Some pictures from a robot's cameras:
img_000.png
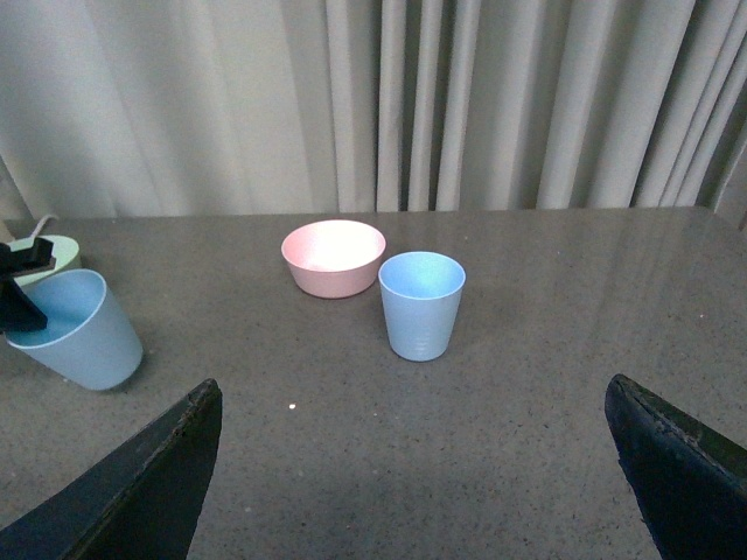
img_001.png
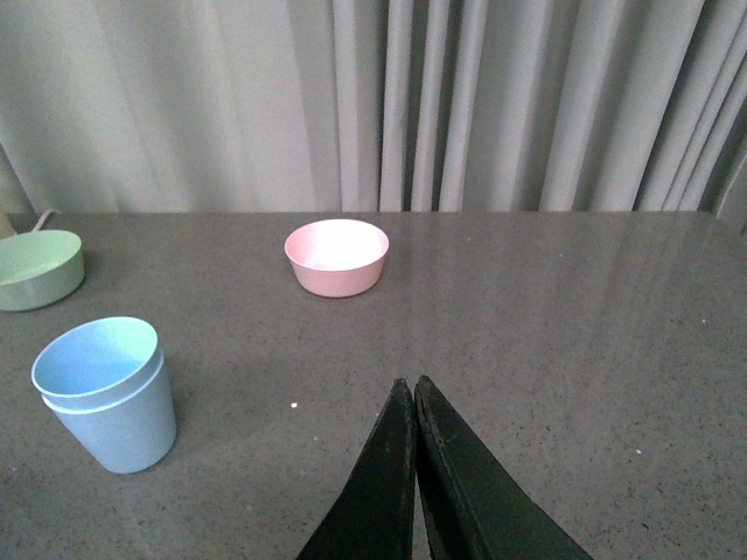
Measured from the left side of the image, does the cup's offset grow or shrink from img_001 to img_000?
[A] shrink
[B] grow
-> [B] grow
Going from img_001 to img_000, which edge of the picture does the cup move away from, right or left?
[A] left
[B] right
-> [A] left
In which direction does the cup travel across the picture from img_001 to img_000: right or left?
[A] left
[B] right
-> [B] right
